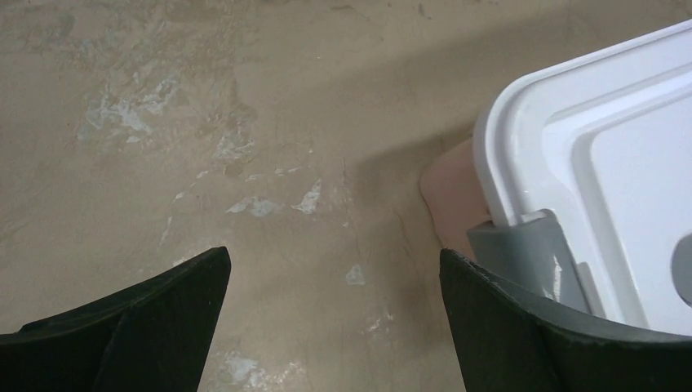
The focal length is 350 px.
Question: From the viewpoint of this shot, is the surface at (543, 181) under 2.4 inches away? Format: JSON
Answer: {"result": false}

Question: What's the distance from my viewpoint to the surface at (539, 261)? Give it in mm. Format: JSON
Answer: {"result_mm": 140}

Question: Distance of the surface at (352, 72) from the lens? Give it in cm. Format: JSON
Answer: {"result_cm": 29.0}

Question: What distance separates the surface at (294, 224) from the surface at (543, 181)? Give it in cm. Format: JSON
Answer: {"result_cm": 18.3}

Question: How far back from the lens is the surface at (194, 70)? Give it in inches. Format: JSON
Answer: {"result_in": 10.5}

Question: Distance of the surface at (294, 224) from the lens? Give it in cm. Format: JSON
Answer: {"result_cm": 27.6}

